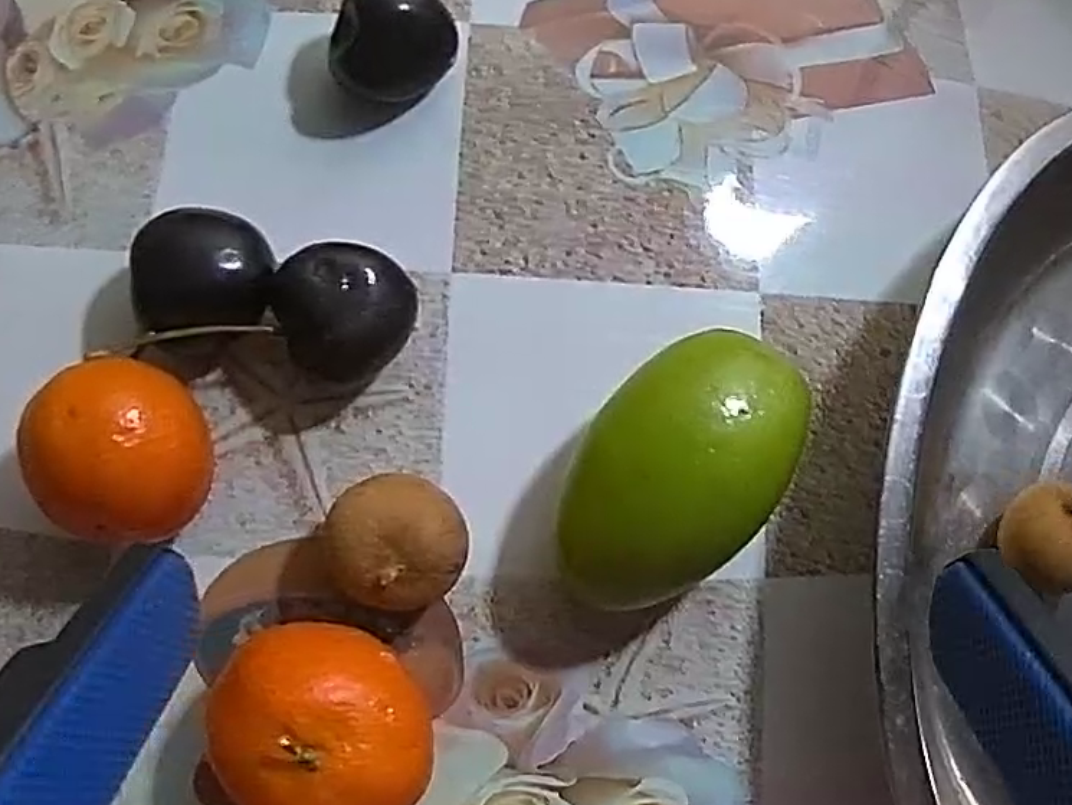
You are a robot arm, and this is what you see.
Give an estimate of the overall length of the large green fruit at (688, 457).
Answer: I'd guess 56 millimeters.
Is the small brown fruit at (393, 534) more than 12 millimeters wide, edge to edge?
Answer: yes
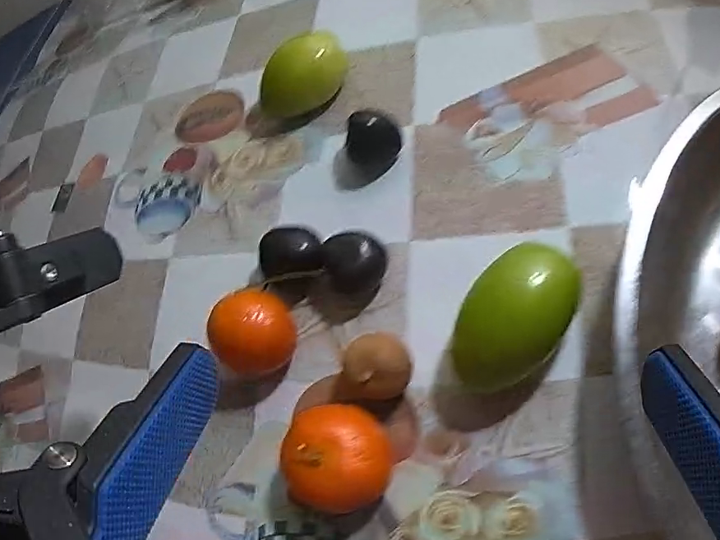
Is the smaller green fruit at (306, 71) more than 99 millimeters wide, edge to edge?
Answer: no
